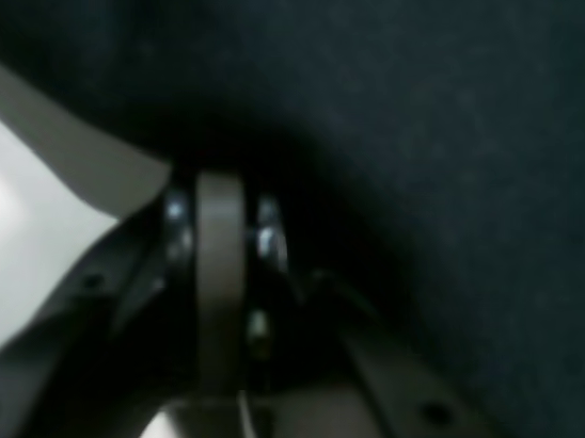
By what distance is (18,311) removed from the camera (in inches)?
4.28

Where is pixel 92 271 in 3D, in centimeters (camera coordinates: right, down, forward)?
(-3.1, 0.8, 8.7)

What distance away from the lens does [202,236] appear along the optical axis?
95 millimetres

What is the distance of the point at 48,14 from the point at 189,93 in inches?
1.13

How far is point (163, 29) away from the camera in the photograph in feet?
0.343

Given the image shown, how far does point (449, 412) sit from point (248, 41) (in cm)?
7.3

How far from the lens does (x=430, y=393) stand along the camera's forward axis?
70 mm

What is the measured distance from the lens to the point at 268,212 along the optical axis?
99 millimetres

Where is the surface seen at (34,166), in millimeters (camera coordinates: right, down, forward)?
(-52, -11, 111)

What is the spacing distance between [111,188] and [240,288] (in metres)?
0.040

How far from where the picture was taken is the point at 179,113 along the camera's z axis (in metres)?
0.105

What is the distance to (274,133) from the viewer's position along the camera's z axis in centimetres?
10.9

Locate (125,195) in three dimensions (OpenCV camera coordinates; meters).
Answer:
(-0.036, -0.005, 0.119)

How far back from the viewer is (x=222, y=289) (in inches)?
3.80

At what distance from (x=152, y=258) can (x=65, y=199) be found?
34mm

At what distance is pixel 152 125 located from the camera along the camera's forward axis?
0.347 feet
